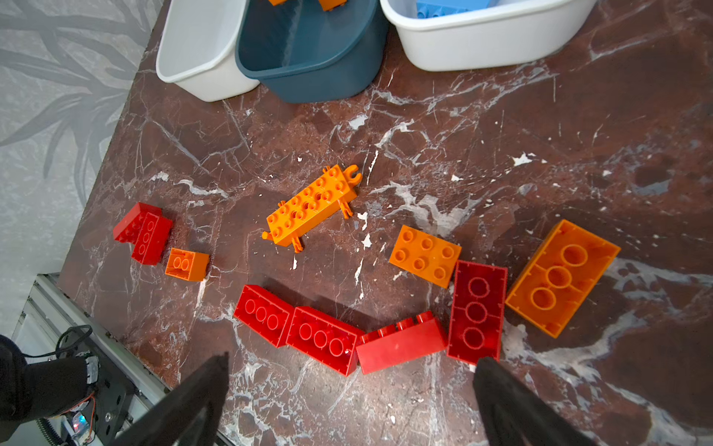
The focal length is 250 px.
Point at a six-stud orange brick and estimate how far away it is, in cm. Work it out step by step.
Pixel: (425, 255)
Opposite edges: (395, 245), (454, 268)
Size in pixels = √((454 − 395)² + (268 − 245)²) = 63 px
Actual size ≈ 4.7 cm
Distance = focal length × actual size / size in pixels = 250 × 4.7 / 63 = 18.7 cm
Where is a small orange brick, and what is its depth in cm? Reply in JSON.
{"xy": [186, 264], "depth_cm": 31.3}
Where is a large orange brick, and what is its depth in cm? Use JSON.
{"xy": [563, 278], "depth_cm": 16.1}
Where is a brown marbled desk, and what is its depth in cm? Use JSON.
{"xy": [578, 134], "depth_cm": 19.0}
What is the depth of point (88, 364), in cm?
34.9
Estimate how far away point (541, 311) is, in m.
0.161
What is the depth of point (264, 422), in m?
0.245
